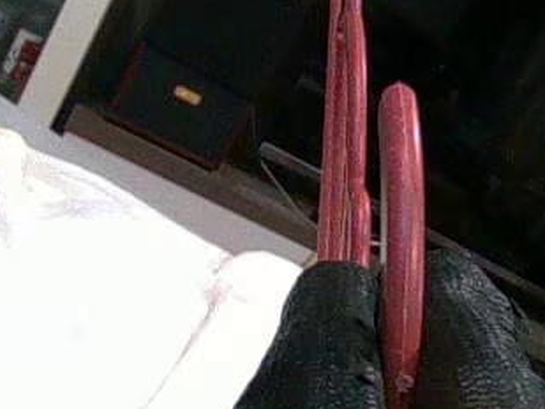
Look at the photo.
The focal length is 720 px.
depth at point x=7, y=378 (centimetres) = 31.9
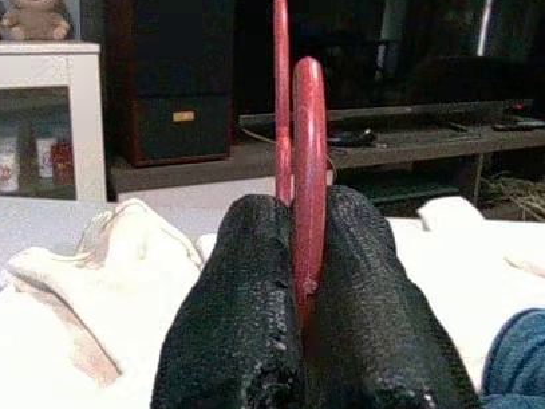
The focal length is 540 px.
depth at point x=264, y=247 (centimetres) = 7.5
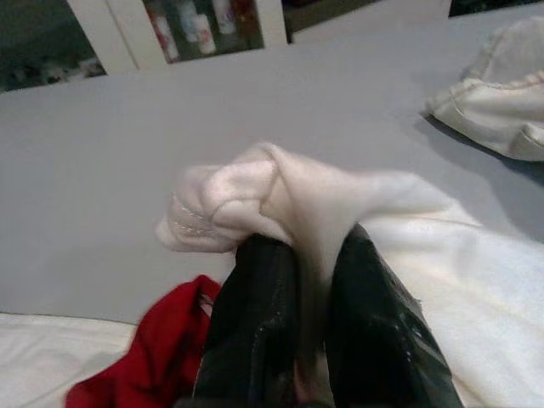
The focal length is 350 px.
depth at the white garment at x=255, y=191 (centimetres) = 7.9
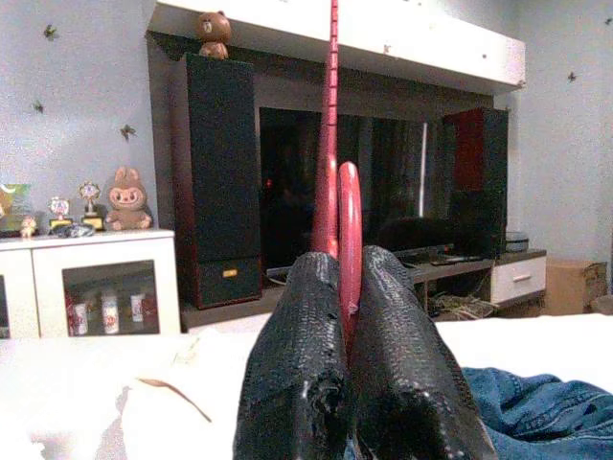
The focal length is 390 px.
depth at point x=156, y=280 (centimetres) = 117.7
